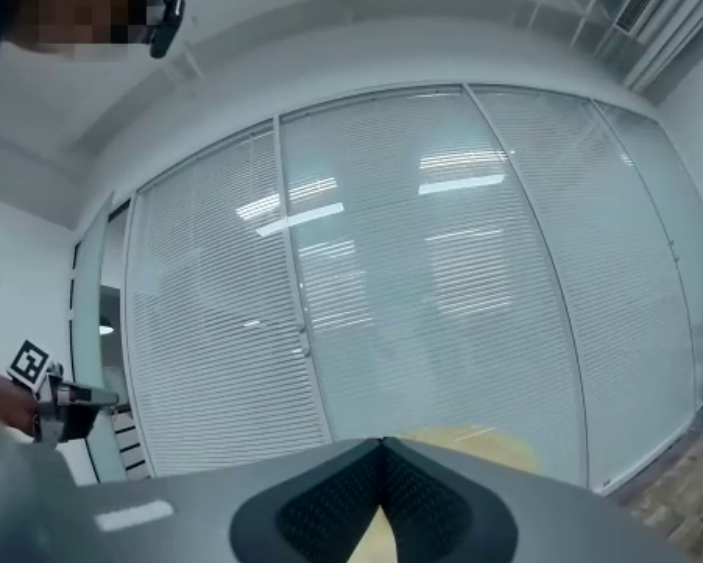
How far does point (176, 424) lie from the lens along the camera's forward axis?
899 mm

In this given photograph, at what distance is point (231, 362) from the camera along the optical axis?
93.0 centimetres

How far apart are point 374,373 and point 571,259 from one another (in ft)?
3.283

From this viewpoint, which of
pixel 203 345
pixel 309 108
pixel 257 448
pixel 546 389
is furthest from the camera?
pixel 309 108

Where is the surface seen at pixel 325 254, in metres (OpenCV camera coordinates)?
(-0.110, -0.110, 0.983)

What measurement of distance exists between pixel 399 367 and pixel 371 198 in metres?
0.715

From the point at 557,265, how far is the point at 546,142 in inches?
29.21

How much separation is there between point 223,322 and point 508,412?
125.7 cm

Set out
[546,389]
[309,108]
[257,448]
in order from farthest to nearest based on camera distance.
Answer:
[309,108]
[257,448]
[546,389]

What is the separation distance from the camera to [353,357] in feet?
2.795

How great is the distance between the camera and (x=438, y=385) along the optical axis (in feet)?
2.528

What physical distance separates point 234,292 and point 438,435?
1.019 m

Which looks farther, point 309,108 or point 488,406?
point 309,108

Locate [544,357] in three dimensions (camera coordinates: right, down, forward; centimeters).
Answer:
(77.1, 28.3, 71.9)

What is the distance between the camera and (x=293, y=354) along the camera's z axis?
2.926ft

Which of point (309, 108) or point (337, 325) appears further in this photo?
point (309, 108)

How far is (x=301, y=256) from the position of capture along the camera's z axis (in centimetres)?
99.9

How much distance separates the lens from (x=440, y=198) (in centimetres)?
96.9

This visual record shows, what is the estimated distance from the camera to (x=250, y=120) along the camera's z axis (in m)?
1.259

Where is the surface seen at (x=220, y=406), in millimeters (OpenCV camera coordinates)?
(-594, 523, 887)

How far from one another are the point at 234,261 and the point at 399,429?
1.011 m

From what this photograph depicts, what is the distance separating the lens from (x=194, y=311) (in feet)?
3.383
